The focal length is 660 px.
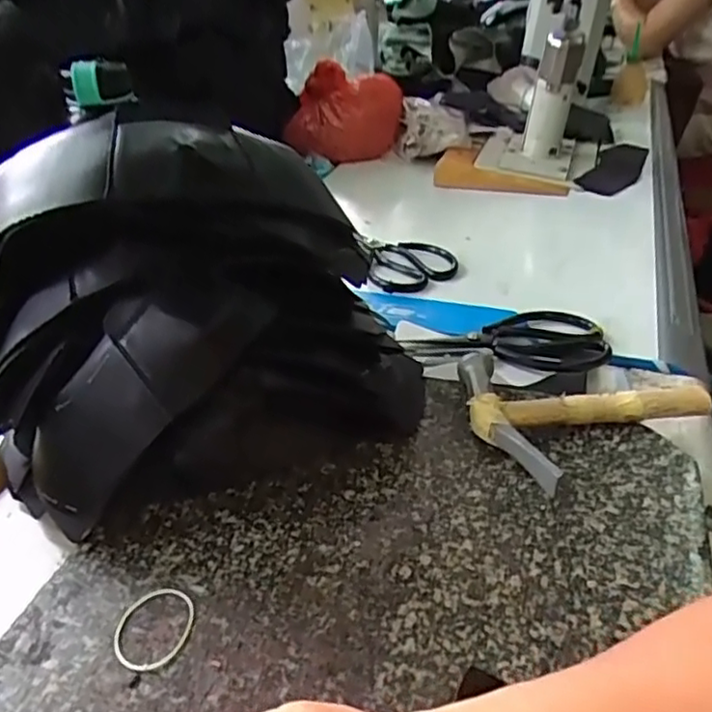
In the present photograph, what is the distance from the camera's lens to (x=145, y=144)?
0.38 meters

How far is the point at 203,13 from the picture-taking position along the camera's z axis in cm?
89.6

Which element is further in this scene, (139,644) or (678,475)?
(678,475)

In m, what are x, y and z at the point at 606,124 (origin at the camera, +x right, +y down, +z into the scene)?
(0.388, -0.358, 1.016)

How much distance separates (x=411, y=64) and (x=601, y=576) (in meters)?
1.00

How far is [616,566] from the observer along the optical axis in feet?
1.29

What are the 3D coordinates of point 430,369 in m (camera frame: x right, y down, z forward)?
(0.064, 0.011, 0.564)

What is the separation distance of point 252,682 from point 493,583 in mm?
148

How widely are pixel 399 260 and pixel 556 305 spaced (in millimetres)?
485

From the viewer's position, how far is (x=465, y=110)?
39.41 inches

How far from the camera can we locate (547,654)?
0.35 meters

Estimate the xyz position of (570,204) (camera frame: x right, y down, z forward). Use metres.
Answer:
(0.286, -0.202, 0.873)

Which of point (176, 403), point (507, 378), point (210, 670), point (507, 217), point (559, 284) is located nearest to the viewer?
point (210, 670)

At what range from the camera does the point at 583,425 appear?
0.49 metres

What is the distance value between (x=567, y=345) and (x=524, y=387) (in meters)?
0.07

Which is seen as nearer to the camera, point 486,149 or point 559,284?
point 486,149

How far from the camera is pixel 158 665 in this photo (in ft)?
1.16

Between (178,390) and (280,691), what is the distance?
6.83 inches

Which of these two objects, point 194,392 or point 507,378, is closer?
point 194,392

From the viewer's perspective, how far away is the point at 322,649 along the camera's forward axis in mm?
358

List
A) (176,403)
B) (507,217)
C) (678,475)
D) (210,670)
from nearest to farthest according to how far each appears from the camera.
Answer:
(210,670)
(176,403)
(678,475)
(507,217)

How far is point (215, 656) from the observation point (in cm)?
35.8

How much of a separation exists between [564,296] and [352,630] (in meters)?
0.84
